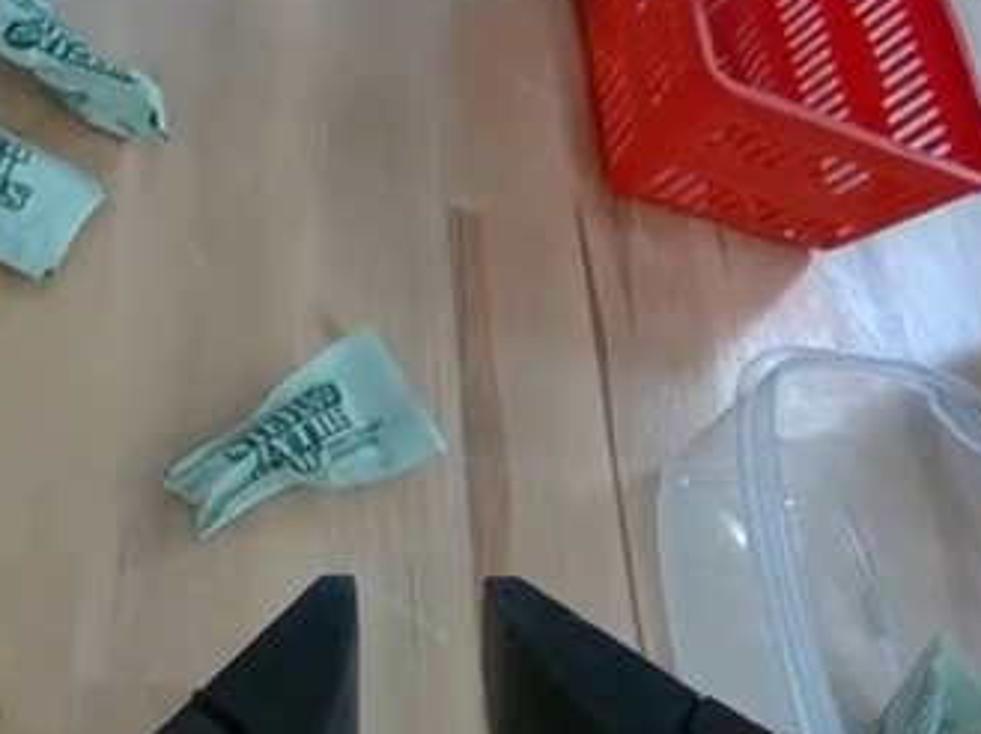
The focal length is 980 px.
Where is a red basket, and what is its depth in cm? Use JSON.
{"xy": [788, 108], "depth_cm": 25.0}
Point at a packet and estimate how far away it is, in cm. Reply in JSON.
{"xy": [338, 434], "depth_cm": 21.1}
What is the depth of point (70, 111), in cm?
22.9
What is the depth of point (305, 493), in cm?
21.4
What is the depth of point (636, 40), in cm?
28.1
